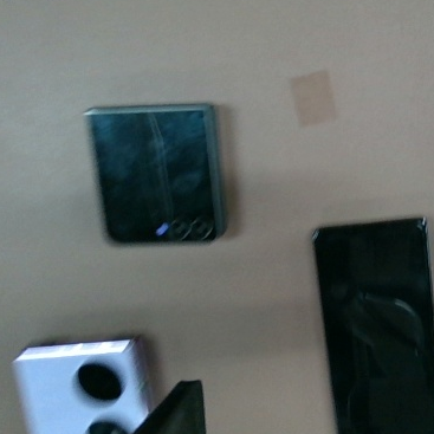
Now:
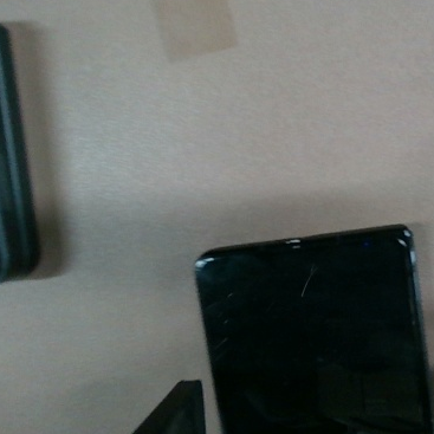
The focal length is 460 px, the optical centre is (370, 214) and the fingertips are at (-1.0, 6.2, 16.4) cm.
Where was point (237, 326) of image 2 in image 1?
[333, 273]
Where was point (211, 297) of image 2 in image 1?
[320, 254]
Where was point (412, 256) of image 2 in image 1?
[426, 235]
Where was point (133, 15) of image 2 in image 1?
[282, 101]
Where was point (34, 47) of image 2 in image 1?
[230, 117]
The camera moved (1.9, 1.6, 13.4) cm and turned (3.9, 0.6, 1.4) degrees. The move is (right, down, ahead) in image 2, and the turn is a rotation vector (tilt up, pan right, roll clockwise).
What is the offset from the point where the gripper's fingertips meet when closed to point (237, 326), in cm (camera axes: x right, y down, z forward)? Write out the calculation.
In image 1: (333, 273)
Lens distortion: small
With the camera's turn undone = (333, 273) rotated by (-3.9, -0.6, -1.4) degrees = (330, 306)
Disparity in x = 330 − 237 = 93 px
Pixels from centre = 330 − 370 = -40 px
Depth = (focal length × move right − pixels from centre × move ahead) ÷ disparity = (460 × 1.9 − (-40) × 13.4) ÷ 93 = (874 − (-536)) ÷ 93 = 1410 ÷ 93 = 15.2 cm
Right of the camera = (x − centre x) × depth ÷ focal length = (237 − 370) × 15.2 ÷ 460 = -4.4 cm
Down from the camera = (y − centre y) × depth ÷ focal length = (326 − 214) × 15.2 ÷ 460 = 3.7 cm
Offset = (right, down, depth) − fingertips = (-4.4, 3.7, 15.2) − (-1.0, 6.2, 16.4) = (-3.4, -2.5, -1.2) cm
Would closing now pinch that exact spot? no
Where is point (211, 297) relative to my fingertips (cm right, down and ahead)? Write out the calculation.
In image 1: (320, 254)
Lens distortion: small
With the camera's turn undone = (320, 254) rotated by (-3.9, -0.6, -1.4) degrees = (316, 287)
Disparity in x = 316 − 211 = 105 px
Pixels from centre = 316 − 370 = -54 px
Depth = (focal length × move right − pixels from centre × move ahead) ÷ disparity = (460 × 1.9 − (-54) × 13.4) ÷ 105 = (874 − (-723.6)) ÷ 105 = 1597.6 ÷ 105 = 15.2 cm
Right of the camera = (x − centre x) × depth ÷ focal length = (211 − 370) × 15.2 ÷ 460 = -5.3 cm
Down from the camera = (y − centre y) × depth ÷ focal length = (297 − 214) × 15.2 ÷ 460 = 2.7 cm
Offset = (right, down, depth) − fingertips = (-5.3, 2.7, 15.2) − (-1.0, 6.2, 16.4) = (-4.3, -3.5, -1.2) cm
Would closing now pinch that exact spot? no
